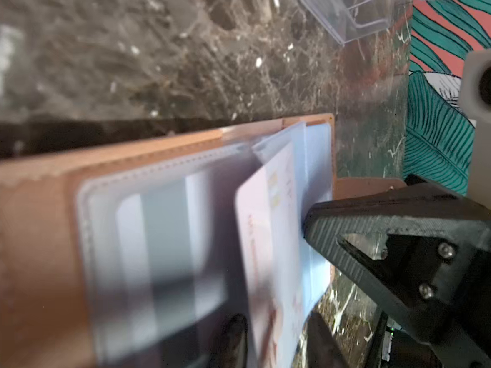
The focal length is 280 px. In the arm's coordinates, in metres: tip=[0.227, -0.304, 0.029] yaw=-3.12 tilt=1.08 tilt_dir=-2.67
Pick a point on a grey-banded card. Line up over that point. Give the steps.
Grey-banded card: at (163, 256)
Going straight down, the gripper lands at: (252, 323)
Offset right in the image ≈ -0.034 m
Offset up in the image ≈ 0.033 m
Image right, in the arm's axes = (cos(yaw), sin(yaw)) = (cos(-3.12), sin(-3.12)) = (-1.000, -0.022)
Image up, in the arm's axes = (-sin(yaw), cos(yaw)) = (0.022, -1.000)
Move = offset right × image right + offset up × image up = -0.034 × (-1.000, -0.022) + 0.033 × (0.022, -1.000) = (0.035, -0.032) m
Target = tip + move = (0.227, -0.304) + (0.035, -0.032) = (0.262, -0.336) m
Distance to move = √(0.035² + (-0.032)²) = 0.047 m
Lined up before moving (within 0.02 m)? 0.047 ≥ 0.02, so no
